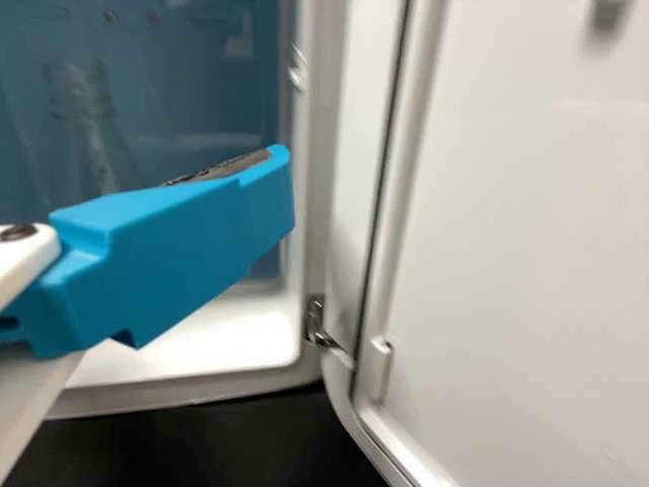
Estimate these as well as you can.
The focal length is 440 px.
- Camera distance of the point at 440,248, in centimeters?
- About 15.7 centimeters.
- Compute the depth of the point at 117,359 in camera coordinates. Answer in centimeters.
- About 25.6 centimeters.
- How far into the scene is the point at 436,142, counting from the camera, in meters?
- About 0.146 meters.
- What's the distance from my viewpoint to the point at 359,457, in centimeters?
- About 23.6 centimeters.
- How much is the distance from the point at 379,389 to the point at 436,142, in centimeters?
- About 12.0 centimeters.
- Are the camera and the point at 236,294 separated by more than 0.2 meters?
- Yes.
